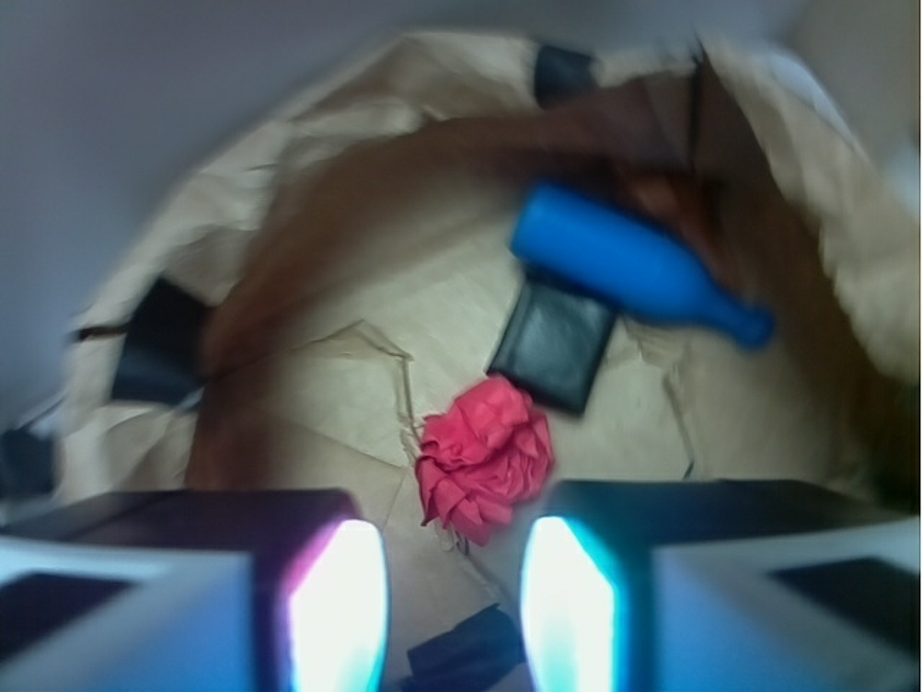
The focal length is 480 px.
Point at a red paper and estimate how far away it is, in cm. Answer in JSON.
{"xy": [484, 459], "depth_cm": 17.8}
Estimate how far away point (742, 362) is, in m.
0.193
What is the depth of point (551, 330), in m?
0.188
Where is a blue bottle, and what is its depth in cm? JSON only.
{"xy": [636, 274], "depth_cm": 17.6}
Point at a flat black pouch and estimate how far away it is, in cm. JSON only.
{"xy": [555, 342], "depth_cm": 18.7}
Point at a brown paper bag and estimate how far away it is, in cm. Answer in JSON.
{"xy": [288, 274], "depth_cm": 21.0}
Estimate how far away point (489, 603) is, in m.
0.191
